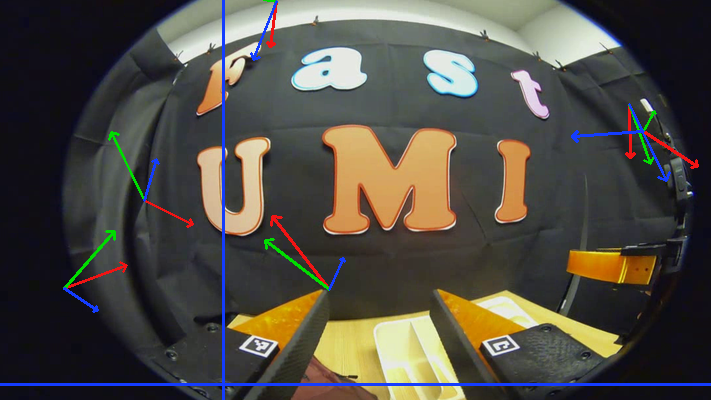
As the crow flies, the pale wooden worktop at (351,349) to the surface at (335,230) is 41.6 cm.
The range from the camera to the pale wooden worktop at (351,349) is 47.4 cm.
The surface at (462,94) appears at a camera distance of 50.7 cm.
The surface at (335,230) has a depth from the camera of 55.1 cm.
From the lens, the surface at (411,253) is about 57.0 cm away.
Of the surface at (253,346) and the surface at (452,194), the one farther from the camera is the surface at (452,194).
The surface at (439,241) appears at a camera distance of 55.9 cm.
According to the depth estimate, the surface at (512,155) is 51.5 cm from the camera.
